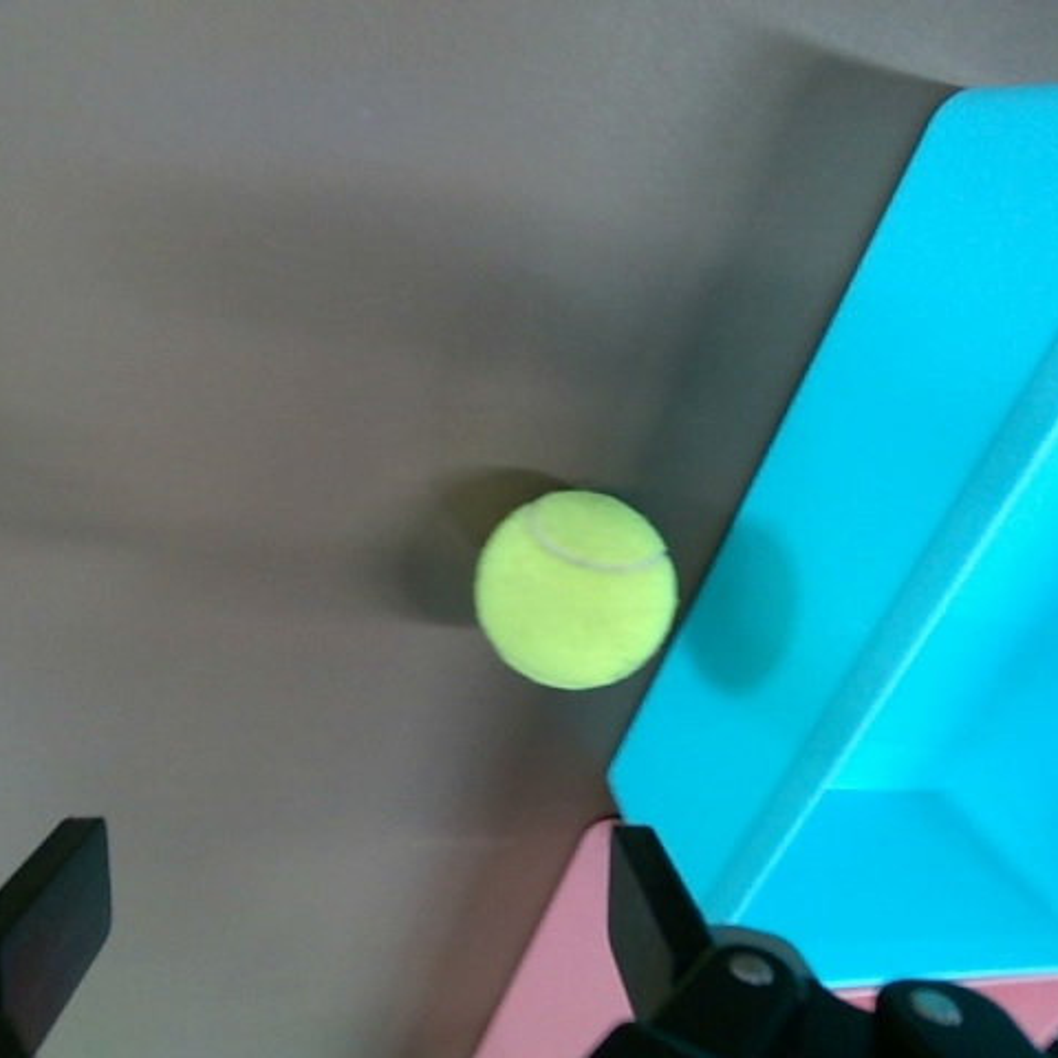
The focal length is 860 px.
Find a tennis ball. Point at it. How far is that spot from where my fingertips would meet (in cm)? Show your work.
Where the fingertips would meet: at (365, 843), depth ≈ 16.4 cm
Tennis ball: at (574, 589), depth ≈ 27.7 cm
Ahead = object depth − fingertip depth = 27.7 − 16.4 = 11.3 cm
Right of the fingertips ≈ 6.0 cm
Down from the fingertips ≈ -4.1 cm
Straight-line distance = √(ahead² + right² + down²) = √(11.3² + 6.0² + (-4.1)²) = 13.4 cm
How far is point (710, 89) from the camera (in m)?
0.257
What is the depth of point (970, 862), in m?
0.416
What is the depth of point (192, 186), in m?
0.239
